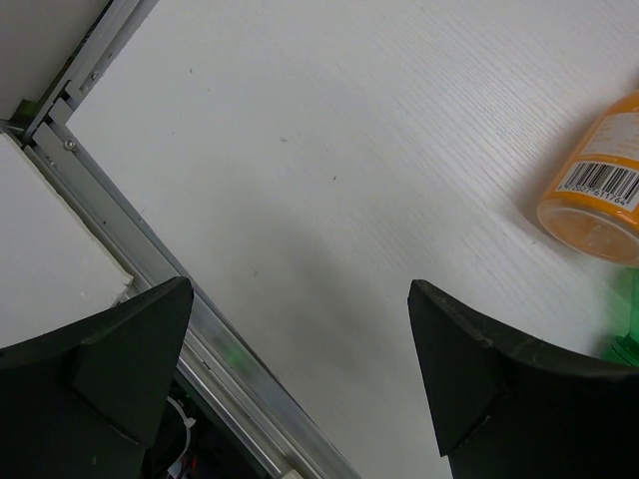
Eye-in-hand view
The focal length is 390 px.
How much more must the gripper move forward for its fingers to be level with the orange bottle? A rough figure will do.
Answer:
53 mm.
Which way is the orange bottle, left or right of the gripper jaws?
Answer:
Right.
